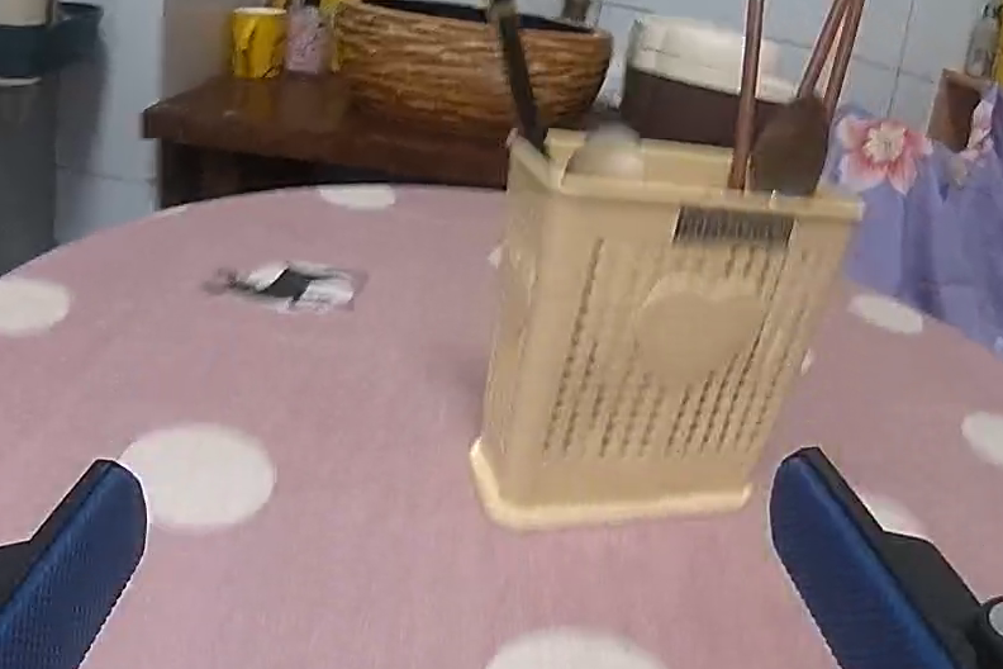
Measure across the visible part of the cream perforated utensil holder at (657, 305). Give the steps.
True span ≈ 17.1 cm
Edges: (642, 515), (691, 146)
Apparent span = sqrt((691 - 642)^2 + (515 - 146)^2) = 372 px
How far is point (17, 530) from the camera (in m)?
0.262
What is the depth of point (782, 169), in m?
0.327
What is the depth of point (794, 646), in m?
0.261
